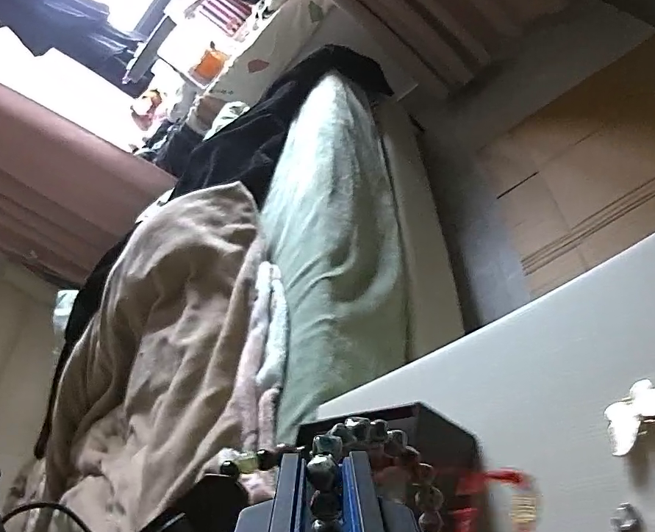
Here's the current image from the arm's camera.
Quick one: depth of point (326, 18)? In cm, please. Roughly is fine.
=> 138 centimeters
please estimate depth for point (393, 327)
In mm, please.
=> 591 millimeters
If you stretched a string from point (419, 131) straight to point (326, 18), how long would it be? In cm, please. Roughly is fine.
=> 51 centimeters
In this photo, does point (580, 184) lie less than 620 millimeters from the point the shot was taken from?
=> nope
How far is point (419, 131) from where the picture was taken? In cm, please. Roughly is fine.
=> 152 centimeters
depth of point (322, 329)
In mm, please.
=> 490 millimeters
